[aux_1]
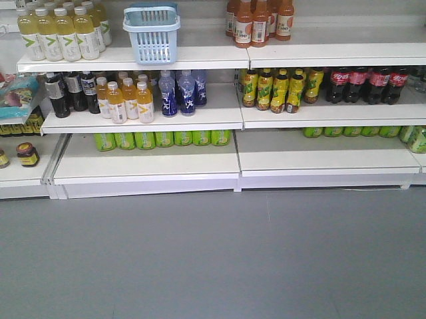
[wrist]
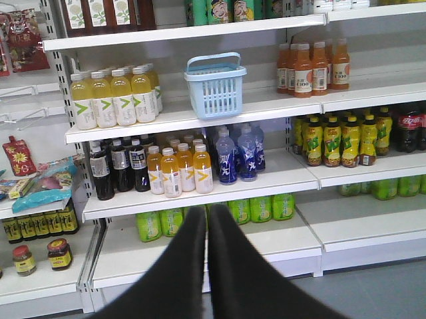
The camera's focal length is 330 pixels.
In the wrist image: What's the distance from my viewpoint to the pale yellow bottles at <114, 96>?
That's 1.09 m.
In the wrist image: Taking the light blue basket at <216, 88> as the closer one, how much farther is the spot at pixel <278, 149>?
Roughly 0.53 m.
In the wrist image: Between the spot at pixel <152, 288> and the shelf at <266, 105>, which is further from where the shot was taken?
My answer is the shelf at <266, 105>.
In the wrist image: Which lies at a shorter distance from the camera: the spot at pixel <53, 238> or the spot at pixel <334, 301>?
Looks like the spot at pixel <334, 301>.
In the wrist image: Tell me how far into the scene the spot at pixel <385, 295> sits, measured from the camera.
About 1.25 m.
